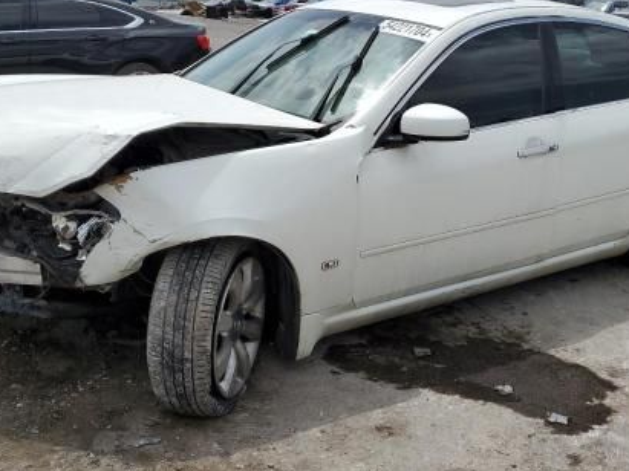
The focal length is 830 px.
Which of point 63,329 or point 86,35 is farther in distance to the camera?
point 86,35

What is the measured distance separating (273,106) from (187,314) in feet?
3.93

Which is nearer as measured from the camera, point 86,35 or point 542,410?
point 542,410

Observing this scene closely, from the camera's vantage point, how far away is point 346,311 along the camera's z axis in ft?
11.9

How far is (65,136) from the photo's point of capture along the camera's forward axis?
3045mm

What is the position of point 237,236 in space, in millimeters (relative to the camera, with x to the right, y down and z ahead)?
(-287, 2, 3122)

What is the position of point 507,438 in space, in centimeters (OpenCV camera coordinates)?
(76, 80, 328)

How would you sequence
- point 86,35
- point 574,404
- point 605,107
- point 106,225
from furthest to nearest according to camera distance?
point 86,35 > point 605,107 > point 574,404 > point 106,225

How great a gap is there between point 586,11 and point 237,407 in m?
2.93

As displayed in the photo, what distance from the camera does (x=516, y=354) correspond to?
401 centimetres

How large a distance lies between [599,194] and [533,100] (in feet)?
2.29

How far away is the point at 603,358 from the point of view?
4.01 metres

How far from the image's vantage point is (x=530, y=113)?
4081 millimetres

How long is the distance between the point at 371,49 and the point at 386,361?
4.83 ft

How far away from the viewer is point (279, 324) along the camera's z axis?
3.59 meters

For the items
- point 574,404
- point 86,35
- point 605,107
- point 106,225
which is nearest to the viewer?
point 106,225

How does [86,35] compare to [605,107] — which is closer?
[605,107]

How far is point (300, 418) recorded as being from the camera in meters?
3.39

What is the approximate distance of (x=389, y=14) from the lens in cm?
412

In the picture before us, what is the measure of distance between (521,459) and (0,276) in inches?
81.7

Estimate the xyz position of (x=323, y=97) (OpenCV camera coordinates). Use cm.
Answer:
(4, -63, 373)

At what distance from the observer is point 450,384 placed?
3684 millimetres

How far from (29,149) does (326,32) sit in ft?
5.68
